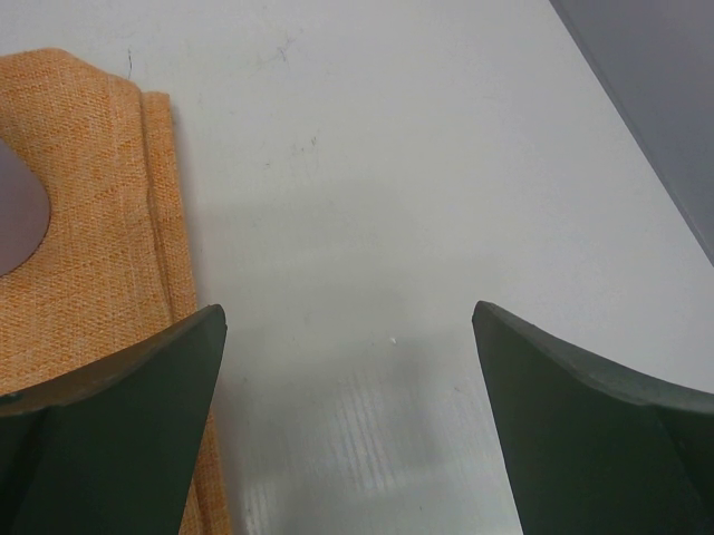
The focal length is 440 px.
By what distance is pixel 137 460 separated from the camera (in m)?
0.09

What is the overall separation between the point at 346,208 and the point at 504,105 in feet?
0.40

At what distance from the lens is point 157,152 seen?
20.6cm

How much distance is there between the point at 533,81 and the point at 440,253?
0.14 metres

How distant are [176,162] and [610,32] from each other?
12.32 inches

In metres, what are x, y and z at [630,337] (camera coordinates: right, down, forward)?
(0.130, 0.030, 0.207)

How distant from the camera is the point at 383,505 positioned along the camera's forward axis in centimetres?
16.9

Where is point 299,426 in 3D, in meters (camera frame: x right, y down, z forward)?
(-0.024, 0.063, 0.178)

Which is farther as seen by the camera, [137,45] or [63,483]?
[137,45]

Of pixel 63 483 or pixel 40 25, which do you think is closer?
pixel 63 483

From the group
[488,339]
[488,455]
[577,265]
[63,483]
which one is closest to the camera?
[63,483]

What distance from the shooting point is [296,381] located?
0.18 meters

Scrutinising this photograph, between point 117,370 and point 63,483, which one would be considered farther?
point 117,370

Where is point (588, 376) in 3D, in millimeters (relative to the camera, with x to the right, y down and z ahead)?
(44, 19, 82)

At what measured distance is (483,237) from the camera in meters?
0.22

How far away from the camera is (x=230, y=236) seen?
8.21 inches

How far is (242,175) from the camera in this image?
0.732ft

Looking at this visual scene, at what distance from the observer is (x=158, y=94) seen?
0.722 feet

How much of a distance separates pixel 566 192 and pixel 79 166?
0.24m

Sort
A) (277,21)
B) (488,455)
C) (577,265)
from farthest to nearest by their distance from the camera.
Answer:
(277,21), (577,265), (488,455)

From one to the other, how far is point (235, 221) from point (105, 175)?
6.0cm

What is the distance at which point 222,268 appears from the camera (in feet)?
0.66

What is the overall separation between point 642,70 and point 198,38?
0.29 meters
